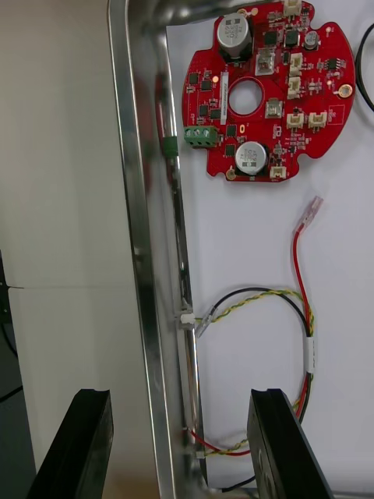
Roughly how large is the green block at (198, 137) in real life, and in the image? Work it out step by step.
Physical size ≈ 1.9 cm
Opposite edges: (184, 137), (217, 137)
Apparent size = 217 − 184 = 33 px
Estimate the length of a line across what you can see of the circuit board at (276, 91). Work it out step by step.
Physical size ≈ 9.0 cm
Opposite edges: (183, 91), (354, 91)
Apparent size = 354 − 183 = 171 px
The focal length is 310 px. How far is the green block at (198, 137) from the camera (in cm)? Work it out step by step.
Depth = focal length × physical size / apparent size = 310 × 1.9 / 33 = 17.8 cm
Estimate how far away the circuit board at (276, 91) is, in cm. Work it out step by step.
Depth = focal length × physical size / apparent size = 310 × 9.0 / 171 = 16.3 cm
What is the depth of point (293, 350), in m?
0.191
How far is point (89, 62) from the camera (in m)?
0.188
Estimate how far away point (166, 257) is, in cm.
18.3
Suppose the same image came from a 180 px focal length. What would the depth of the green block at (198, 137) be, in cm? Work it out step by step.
Depth = focal length × physical size / apparent size = 180 × 1.9 / 33 = 10.4 cm
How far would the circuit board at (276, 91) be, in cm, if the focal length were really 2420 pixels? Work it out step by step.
Depth = focal length × physical size / apparent size = 2420 × 9.0 / 171 = 127.4 cm
